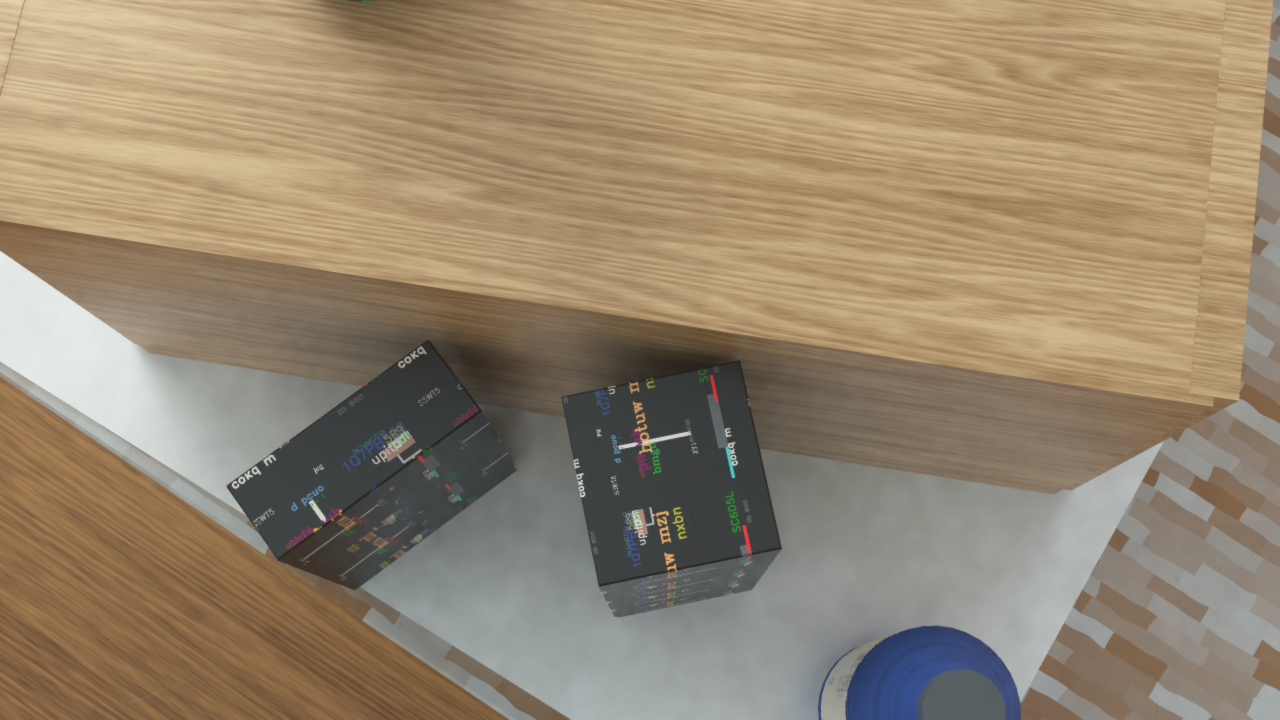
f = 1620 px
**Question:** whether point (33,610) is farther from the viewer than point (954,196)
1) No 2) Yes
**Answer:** 2)

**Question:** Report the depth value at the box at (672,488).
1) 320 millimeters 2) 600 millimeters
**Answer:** 2)

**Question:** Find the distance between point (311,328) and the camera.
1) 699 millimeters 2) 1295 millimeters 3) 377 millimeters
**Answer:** 1)

